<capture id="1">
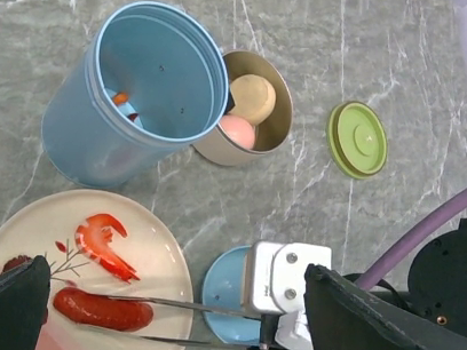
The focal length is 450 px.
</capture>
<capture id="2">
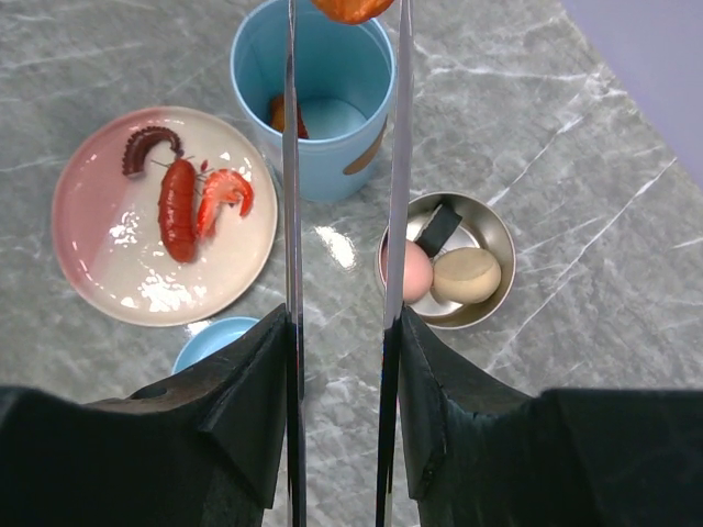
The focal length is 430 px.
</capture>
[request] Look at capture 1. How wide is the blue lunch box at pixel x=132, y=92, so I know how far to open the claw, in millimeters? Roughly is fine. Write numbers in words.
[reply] Ninety-seven millimetres.
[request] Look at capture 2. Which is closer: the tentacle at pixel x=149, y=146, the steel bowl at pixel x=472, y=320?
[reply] The steel bowl.
